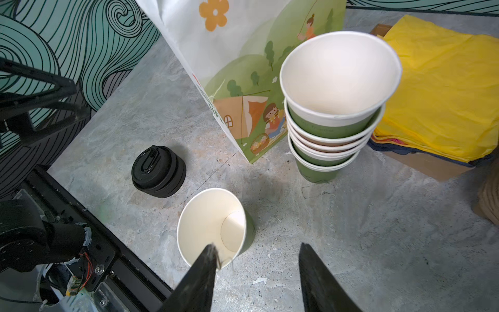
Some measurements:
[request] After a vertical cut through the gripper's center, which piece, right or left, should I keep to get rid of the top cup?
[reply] left
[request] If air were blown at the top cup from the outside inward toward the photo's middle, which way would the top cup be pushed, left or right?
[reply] left
